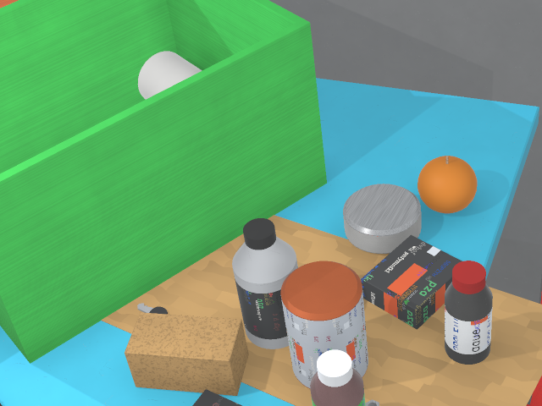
The camera sees point (228, 360) at a depth of 89.1 cm.
The straight-line distance between the can near (323, 316) and the box near (410, 281) is 16.0 cm.
Comparing the can near (323, 316) with point (392, 256), the object at greater depth is point (392, 256).
Looking through the camera, point (242, 210) is about 108.0 cm away.
The depth of the box near (410, 281) is 97.2 cm.
Measured from the camera, point (100, 111) is 125.8 cm away.
